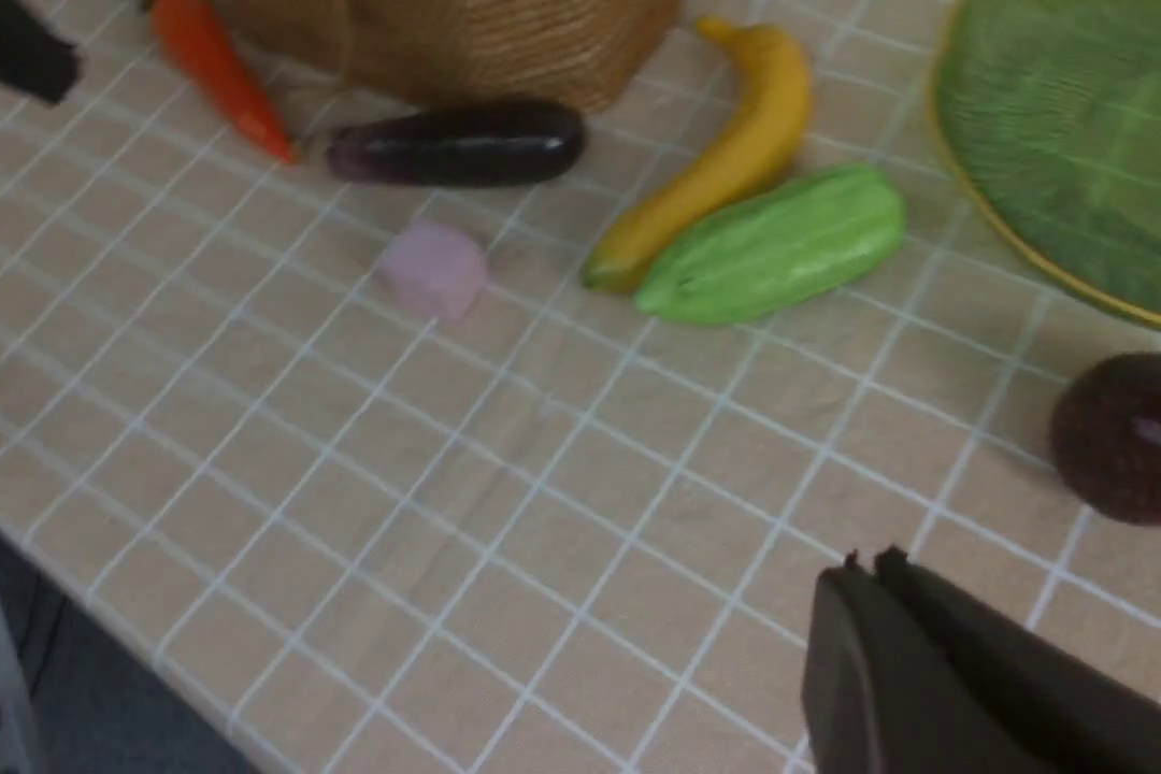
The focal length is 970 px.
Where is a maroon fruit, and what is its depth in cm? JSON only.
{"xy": [1114, 434], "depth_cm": 35.1}
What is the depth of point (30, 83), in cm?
37.7
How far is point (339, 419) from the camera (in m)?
0.474
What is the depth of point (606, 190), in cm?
51.1
